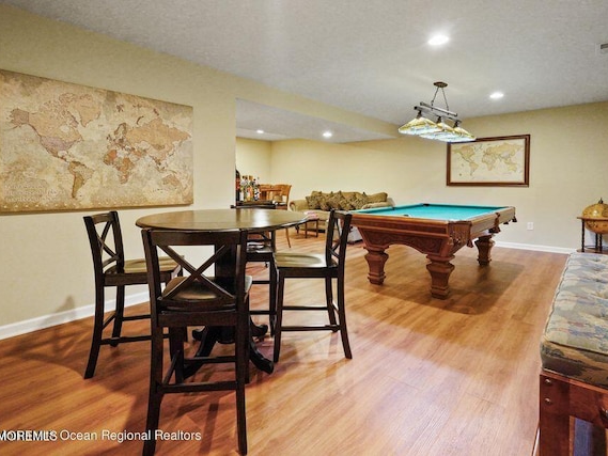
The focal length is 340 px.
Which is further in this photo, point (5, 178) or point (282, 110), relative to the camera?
point (282, 110)

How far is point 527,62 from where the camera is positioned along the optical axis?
11.6 ft

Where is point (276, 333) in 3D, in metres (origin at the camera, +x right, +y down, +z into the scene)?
(-0.17, 0.64, 2.07)

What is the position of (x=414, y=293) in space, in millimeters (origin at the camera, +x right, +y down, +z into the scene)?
(1114, 663, 3522)

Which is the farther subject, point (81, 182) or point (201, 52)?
point (201, 52)

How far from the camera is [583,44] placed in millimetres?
3084

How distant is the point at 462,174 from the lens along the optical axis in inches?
260

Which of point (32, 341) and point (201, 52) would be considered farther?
point (201, 52)

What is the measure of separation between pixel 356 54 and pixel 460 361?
278 centimetres

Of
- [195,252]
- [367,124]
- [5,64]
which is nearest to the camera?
[5,64]

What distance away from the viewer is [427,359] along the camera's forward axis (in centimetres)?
219

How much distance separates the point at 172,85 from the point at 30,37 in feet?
3.64

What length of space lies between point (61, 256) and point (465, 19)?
3.60 m

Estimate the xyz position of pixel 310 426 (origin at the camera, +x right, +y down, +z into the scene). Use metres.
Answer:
(0.03, 0.89, 1.54)

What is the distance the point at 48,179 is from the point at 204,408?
6.82 ft

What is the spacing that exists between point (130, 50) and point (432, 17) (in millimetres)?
2504

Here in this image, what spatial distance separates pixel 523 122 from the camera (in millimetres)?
5917

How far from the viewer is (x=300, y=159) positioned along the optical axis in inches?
366

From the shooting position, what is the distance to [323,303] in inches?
125

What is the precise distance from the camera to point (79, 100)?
264cm

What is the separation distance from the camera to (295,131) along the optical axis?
642 centimetres

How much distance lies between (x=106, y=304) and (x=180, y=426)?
6.01 feet

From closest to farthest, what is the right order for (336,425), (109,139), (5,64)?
1. (336,425)
2. (5,64)
3. (109,139)
